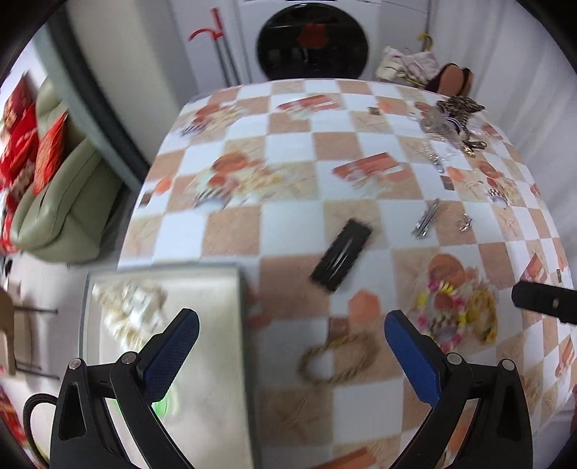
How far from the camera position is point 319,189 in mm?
251

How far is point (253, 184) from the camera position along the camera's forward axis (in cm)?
26.1

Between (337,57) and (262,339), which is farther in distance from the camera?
(337,57)

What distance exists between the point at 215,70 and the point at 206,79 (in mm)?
65

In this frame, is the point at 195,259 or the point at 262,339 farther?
the point at 195,259

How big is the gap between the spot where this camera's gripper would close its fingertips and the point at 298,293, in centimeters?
7.4

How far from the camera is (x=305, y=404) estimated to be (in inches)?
6.27

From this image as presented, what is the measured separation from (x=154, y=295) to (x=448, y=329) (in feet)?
0.96

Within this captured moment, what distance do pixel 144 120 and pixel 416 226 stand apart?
3.188ft

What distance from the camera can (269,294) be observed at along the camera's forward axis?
0.672 ft

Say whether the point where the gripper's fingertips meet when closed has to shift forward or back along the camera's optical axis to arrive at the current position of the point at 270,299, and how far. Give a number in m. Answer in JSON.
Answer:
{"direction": "forward", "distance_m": 0.072}

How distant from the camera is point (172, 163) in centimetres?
29.4

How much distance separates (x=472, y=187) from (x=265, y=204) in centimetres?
30.4

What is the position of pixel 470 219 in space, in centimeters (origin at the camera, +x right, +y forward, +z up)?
(23.5, 22.1, 3.6)

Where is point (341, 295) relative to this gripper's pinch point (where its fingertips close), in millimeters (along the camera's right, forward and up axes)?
(47, 69, -10)

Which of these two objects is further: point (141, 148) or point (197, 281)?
point (141, 148)

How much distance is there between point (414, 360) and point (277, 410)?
0.475 ft

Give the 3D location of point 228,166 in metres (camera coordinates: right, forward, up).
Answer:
(-0.085, 0.278, 0.108)

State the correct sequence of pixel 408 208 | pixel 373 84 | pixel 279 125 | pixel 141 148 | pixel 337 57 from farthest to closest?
pixel 141 148 → pixel 337 57 → pixel 373 84 → pixel 279 125 → pixel 408 208

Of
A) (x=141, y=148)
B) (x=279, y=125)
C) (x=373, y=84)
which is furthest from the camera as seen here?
(x=141, y=148)

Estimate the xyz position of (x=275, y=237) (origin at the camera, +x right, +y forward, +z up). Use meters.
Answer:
(-0.016, 0.229, 0.009)

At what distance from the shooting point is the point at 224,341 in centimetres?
18.4

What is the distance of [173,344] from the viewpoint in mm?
80

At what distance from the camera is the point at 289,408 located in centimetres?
15.8

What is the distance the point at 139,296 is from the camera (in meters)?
0.17

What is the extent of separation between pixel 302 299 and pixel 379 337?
0.08 metres

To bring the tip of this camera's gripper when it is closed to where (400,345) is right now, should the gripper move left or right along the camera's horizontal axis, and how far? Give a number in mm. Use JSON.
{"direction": "right", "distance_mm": 50}
